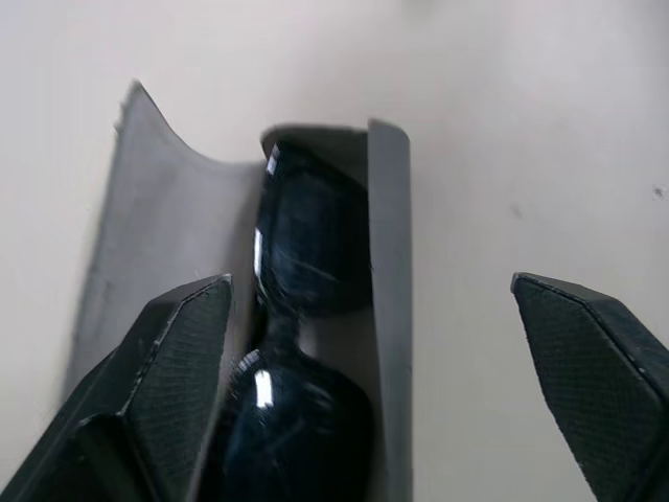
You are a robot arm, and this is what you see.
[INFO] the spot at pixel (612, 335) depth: 7 cm
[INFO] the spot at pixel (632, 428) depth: 6 cm
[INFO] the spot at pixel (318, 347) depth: 14 cm
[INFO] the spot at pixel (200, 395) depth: 8 cm
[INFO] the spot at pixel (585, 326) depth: 7 cm
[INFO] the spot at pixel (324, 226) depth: 14 cm
